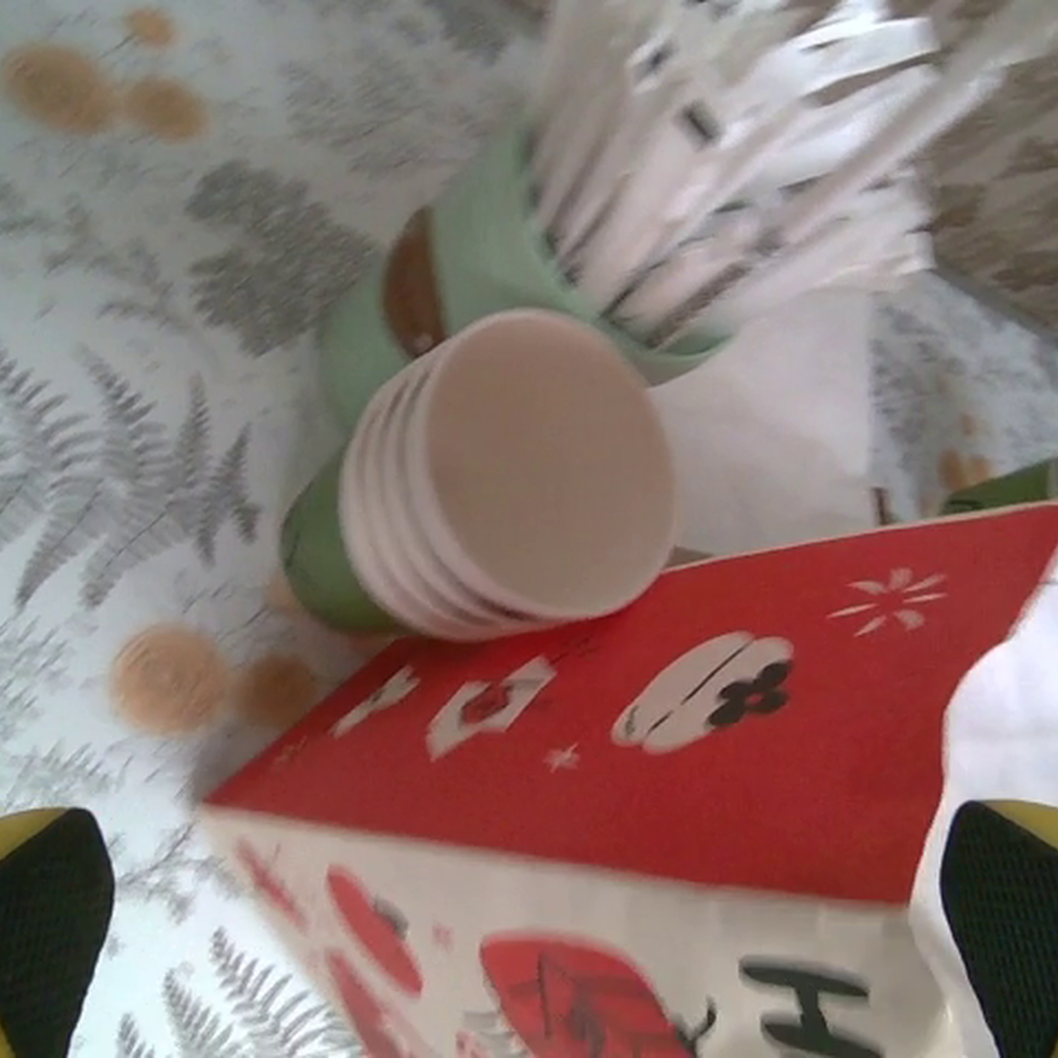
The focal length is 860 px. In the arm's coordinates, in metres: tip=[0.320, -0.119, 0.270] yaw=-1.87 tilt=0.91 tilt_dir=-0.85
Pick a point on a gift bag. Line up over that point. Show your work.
Gift bag: at (635, 832)
Where the gripper would land: (114, 807)
Error right in the image ≈ 0.046 m
Error up in the image ≈ -0.002 m
Image right, in the arm's axes = (cos(yaw), sin(yaw)) = (cos(-1.87), sin(-1.87)) = (-0.295, -0.956)
Image up, in the arm's axes = (-sin(yaw), cos(yaw)) = (0.956, -0.295)
Move = error right · image right + error up · image up = 0.046 · (-0.295, -0.956) + (-0.002) · (0.956, -0.295) = (-0.015, -0.043) m
New position = tip + move = (0.320, -0.119) + (-0.015, -0.043) = (0.305, -0.162) m
Distance to move = √((-0.015)² + (-0.043)²) = 0.046 m
Already lined up (within 0.02 m)? 0.046 ≥ 0.02, so no
